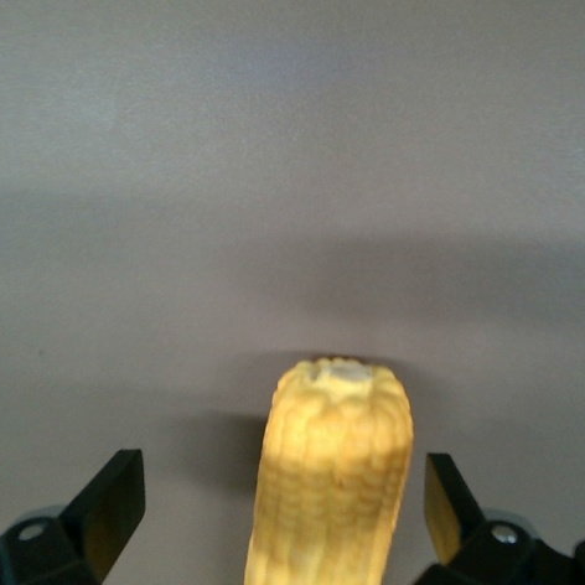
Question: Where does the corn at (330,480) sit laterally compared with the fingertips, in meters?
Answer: right 0.014 meters

